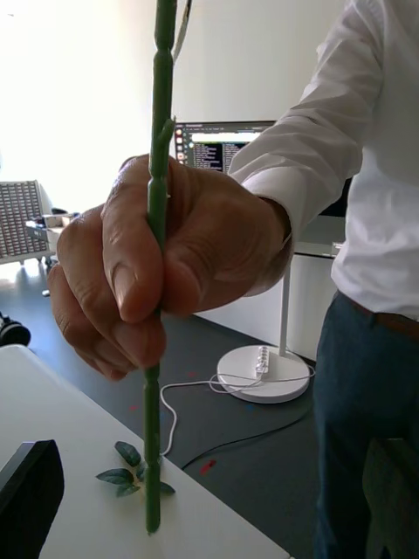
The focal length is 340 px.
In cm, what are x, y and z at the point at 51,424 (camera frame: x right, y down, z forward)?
(-30.1, 28.4, 66.9)

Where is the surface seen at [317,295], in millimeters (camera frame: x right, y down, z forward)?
(636, 85, 1948)

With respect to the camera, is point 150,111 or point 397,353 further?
point 150,111

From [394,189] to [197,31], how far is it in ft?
6.17

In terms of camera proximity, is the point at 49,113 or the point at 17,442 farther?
the point at 49,113

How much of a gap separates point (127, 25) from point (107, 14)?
0.23 m

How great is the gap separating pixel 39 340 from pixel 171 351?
1.01 meters

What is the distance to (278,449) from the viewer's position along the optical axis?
1.52m

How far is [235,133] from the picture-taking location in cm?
160.1

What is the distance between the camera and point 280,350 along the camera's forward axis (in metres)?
2.12

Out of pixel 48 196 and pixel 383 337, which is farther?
pixel 48 196

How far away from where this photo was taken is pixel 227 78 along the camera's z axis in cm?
184.5

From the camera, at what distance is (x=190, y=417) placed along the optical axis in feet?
5.68

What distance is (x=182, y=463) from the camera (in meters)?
1.46

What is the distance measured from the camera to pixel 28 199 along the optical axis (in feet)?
13.06

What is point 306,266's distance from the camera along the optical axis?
1919 millimetres

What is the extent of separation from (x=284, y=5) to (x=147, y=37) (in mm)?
978

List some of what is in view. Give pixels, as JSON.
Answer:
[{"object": "flower stem", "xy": [161, 105]}]
